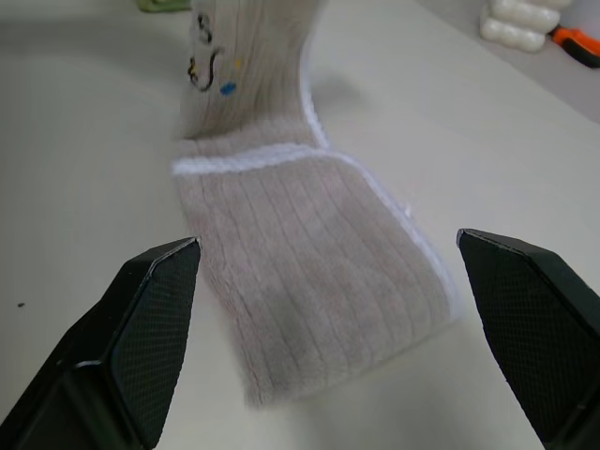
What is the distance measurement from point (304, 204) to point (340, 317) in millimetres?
79

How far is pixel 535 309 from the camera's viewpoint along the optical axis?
0.229 feet

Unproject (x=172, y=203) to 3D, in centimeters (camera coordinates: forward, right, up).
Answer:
(22.5, -7.5, 1.2)

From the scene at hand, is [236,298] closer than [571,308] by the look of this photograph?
No

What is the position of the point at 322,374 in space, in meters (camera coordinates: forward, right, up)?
(0.174, 0.012, -0.071)

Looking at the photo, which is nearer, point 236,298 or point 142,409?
point 142,409

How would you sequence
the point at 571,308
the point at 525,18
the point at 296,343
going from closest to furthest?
the point at 571,308 → the point at 296,343 → the point at 525,18

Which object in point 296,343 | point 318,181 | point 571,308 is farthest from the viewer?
point 318,181

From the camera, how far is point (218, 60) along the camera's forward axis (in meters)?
0.236

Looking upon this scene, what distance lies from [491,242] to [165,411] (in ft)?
0.263

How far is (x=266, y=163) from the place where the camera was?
25.8 cm

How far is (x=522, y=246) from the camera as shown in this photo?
8.0 cm

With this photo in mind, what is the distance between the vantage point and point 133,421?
6.2 cm

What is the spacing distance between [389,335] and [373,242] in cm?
5.9

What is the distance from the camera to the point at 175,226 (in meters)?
0.215

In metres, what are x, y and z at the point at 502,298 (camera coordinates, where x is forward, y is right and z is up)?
(0.081, 0.045, -0.016)

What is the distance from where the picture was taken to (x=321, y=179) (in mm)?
256

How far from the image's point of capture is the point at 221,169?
0.814ft

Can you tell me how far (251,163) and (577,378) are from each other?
0.724 feet

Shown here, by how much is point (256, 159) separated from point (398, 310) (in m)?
0.138

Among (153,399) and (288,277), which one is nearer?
(153,399)

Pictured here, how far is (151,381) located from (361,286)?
149 millimetres

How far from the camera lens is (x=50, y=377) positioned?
0.176ft
